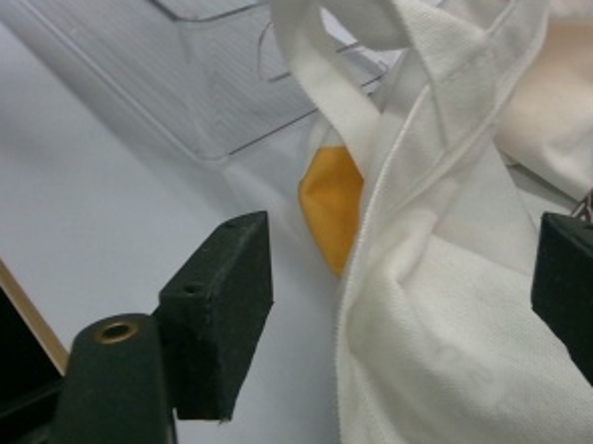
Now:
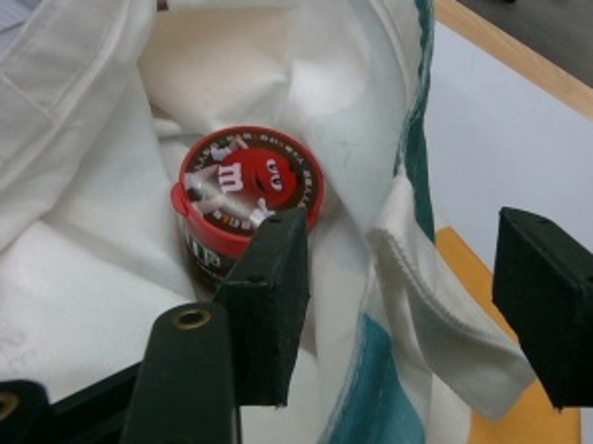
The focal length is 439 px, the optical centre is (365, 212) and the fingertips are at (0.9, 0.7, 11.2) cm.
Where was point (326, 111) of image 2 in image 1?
out of view
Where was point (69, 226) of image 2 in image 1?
[458, 241]
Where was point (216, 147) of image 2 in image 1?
out of view
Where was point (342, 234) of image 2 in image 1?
out of view
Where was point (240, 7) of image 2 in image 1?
[586, 25]
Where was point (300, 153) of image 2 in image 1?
out of view
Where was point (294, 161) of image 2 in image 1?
out of view
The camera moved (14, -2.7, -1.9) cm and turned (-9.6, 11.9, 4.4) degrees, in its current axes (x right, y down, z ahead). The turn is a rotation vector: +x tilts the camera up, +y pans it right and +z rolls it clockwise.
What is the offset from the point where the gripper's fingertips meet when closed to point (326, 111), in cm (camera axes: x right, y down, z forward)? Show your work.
In image 1: out of view, so can't triangulate
Depth by eye ~ 22.9 cm
Right of the camera = (x - centre x) * depth / focal length = (326 - 365) * 22.9 / 439 = -2.0 cm
Down from the camera = (y - centre y) * depth / focal length = (111 - 212) * 22.9 / 439 = -5.3 cm
From the fingertips = (right, down, depth) - fingertips = (-2.0, -5.3, 22.9) - (0.9, 0.7, 11.2) = (-2.9, -6.0, 11.7) cm
Between the fingers? no
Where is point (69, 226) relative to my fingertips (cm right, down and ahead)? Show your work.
In image 1: (458, 241)
Lens distortion: small
Corrected for the turn = (458, 241) rotated by (9.6, -11.9, -4.4) degrees = (365, 164)
Parallax in x = 365 - 69 = 296 px
Pixels from centre = 365 - 365 = 0 px
Depth = (focal length * move right - pixels from centre * move ahead) / parallax = (439 * 14 - 0 * (-1.9)) / 296 = (6146 - 0) / 296 = 6146 / 296 = 20.8 cm
Right of the camera ~ -14.2 cm
Down from the camera ~ 0.7 cm
From the fingertips = (right, down, depth) - fingertips = (-14.2, 0.7, 20.8) - (0.9, 0.7, 11.2) = (-15.1, 0.0, 9.6) cm
Between the fingers? no
